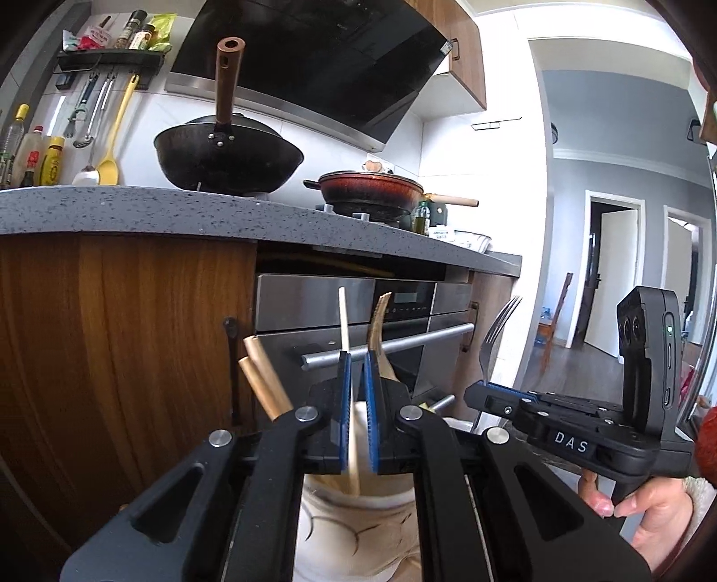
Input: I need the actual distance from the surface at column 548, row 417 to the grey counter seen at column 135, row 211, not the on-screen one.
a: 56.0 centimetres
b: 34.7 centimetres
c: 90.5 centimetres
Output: b
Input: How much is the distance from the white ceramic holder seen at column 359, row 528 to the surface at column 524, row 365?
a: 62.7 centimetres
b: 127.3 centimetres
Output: b
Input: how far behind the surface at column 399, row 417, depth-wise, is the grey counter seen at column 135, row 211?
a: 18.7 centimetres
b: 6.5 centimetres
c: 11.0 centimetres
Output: c
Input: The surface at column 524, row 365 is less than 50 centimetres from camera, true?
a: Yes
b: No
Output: b
